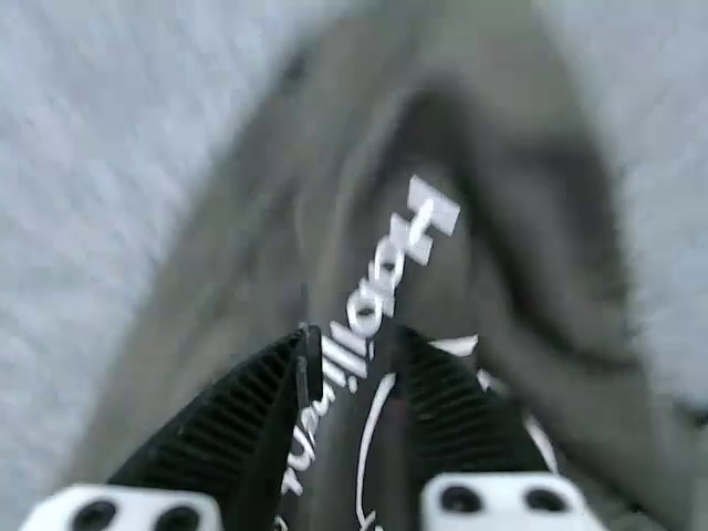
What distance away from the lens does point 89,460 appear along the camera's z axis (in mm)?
163

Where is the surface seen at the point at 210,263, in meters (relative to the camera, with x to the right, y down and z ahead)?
(-0.040, 0.001, 0.154)

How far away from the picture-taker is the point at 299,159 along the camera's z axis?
0.497 ft

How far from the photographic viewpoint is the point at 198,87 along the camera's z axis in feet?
0.488

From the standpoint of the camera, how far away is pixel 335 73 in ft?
0.486

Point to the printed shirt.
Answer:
(498, 221)

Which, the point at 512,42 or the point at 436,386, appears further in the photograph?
the point at 512,42

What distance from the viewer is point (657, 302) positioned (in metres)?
0.183

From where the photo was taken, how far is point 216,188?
0.502ft

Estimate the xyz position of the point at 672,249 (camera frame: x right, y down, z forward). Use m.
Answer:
(0.118, -0.003, 0.179)

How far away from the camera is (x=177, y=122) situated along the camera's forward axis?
14.9 cm

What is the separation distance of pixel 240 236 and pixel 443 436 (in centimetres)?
9.0

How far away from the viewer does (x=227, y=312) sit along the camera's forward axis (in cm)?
15.6

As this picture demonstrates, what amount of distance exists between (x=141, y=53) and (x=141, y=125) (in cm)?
2.0

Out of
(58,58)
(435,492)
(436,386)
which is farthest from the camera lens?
(58,58)

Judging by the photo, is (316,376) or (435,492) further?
(316,376)

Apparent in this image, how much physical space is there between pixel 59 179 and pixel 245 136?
5.5 cm

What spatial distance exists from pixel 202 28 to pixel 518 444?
135 mm
